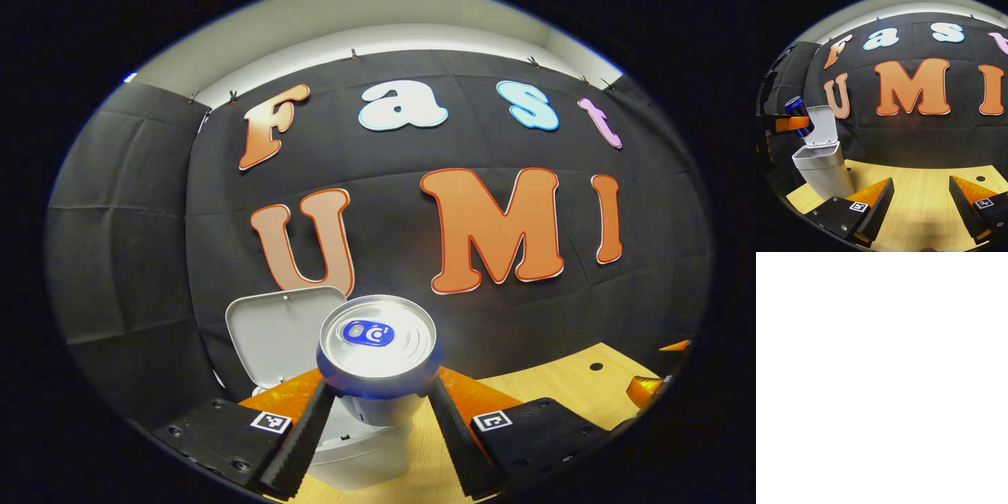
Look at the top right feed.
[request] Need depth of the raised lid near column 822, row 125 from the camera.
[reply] Estimated at 508 mm.
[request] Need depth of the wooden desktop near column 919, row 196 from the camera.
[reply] Estimated at 382 mm.
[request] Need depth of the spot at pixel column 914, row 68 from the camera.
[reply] Estimated at 438 mm.
